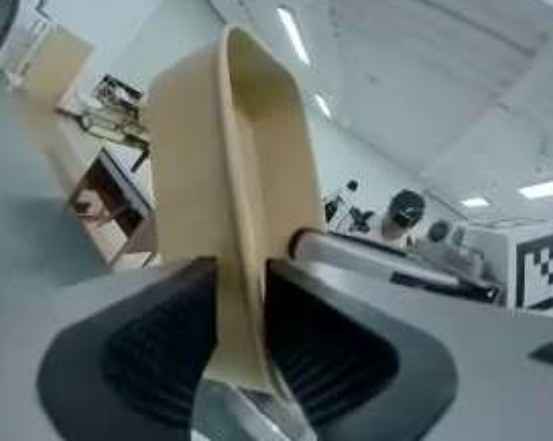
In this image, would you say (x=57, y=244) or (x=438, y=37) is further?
(x=438, y=37)

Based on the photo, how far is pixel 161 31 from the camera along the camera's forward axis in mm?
3386

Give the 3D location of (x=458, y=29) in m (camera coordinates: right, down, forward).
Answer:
(1.388, -1.278, 1.798)

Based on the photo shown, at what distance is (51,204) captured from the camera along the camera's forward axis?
1.638 m

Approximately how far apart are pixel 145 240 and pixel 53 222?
54.9cm

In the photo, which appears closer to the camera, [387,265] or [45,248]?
[387,265]

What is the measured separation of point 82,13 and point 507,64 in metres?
4.006

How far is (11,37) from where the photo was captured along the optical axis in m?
1.799

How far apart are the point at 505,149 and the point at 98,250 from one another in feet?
12.593

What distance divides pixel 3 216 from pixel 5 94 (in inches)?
68.75

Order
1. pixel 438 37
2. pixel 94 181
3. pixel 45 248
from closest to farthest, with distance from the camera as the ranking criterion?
pixel 45 248
pixel 94 181
pixel 438 37

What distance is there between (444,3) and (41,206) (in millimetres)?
2927

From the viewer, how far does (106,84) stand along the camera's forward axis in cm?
327.7

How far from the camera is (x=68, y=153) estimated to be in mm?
2347

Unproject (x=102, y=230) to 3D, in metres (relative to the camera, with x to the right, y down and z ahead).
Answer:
(-1.282, 0.136, 2.146)

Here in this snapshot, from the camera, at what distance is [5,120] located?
1.792m

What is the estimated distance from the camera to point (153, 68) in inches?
147.16

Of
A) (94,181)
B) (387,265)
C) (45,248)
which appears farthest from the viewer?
(94,181)

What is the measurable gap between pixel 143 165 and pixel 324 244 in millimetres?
1824

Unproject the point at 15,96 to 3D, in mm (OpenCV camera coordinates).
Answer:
(-2529, -1024, 2177)

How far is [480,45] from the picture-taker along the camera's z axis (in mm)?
1812

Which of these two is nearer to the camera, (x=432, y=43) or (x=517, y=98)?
(x=517, y=98)

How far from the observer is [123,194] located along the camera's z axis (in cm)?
179.0
